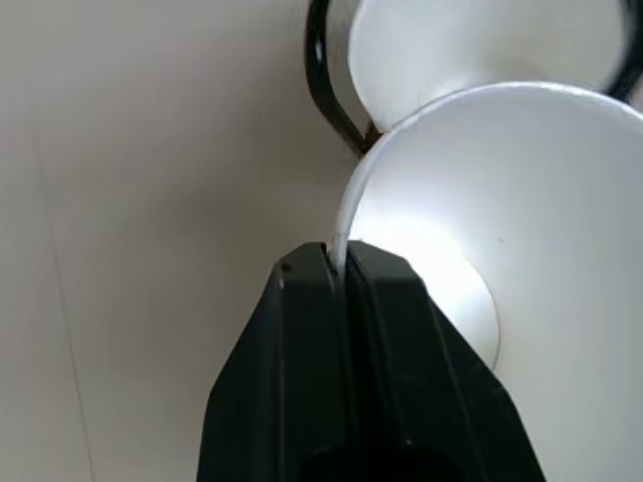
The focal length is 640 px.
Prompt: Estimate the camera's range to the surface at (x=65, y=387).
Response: Somewhere near 324 mm.

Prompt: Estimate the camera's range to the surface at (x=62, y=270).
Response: Somewhere near 334 mm.

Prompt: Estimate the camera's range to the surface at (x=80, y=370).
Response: Somewhere near 324 mm.

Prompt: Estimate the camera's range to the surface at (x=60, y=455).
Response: Somewhere near 319 mm.

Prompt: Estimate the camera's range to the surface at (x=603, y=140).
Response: Somewhere near 104 mm.

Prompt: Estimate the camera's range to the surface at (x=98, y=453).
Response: Somewhere near 314 mm.

